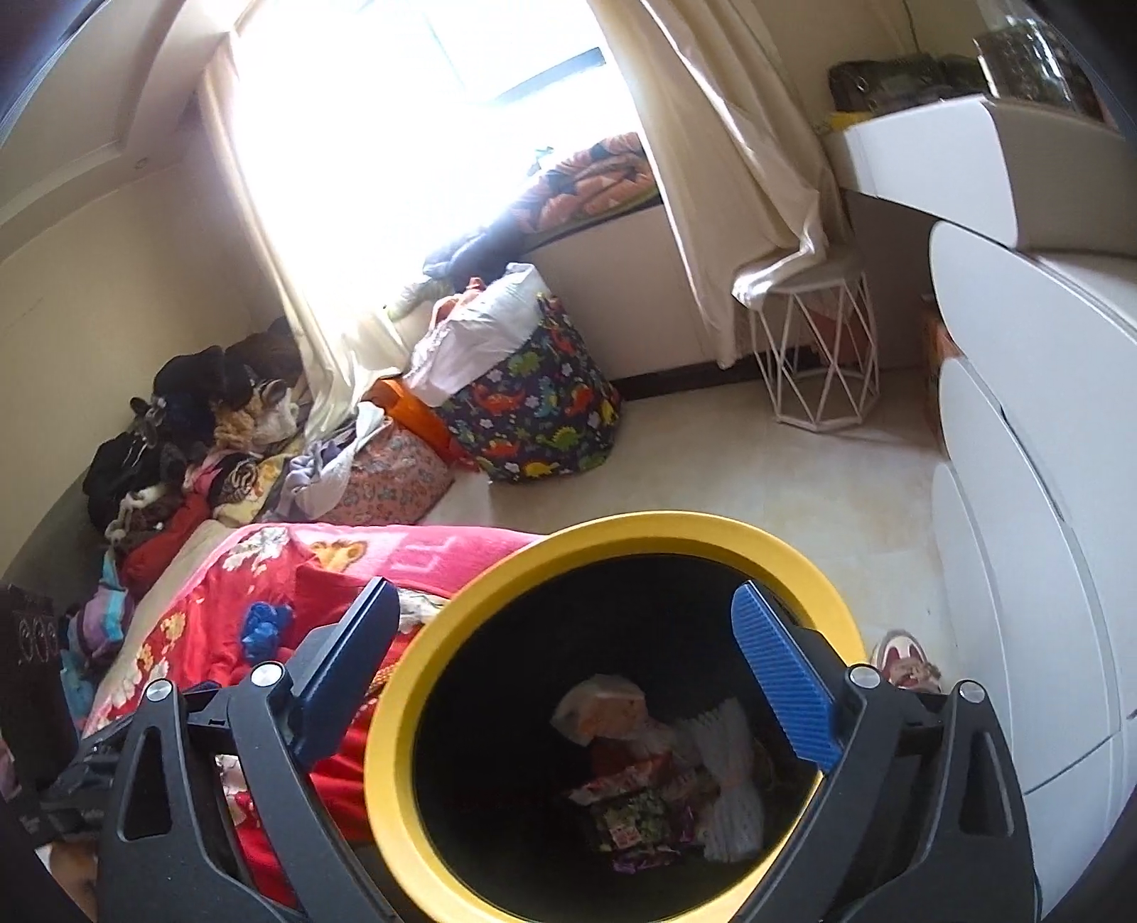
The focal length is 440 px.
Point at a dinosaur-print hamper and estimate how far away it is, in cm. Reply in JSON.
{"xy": [542, 414], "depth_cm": 121.9}
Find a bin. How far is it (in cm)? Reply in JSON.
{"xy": [467, 767], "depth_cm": 23.2}
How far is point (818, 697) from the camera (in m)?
0.064
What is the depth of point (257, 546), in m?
0.622
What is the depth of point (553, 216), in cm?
123.4
